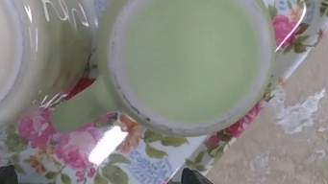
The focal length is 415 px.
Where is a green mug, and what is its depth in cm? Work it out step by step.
Pixel: (188, 50)
Edge pixels: (97, 42), (274, 52)
Size in the image = sqrt((274 - 97)^2 + (52 - 42)^2) = 177 px
Physical size ≈ 6.3 cm
Distance from the camera = focal length * physical size / size in the image = 415 * 6.3 / 177 = 14.8 cm
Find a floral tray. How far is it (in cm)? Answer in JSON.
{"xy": [144, 165], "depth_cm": 26.1}
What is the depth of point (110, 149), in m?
0.261
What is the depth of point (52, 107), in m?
0.259
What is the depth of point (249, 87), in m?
0.145
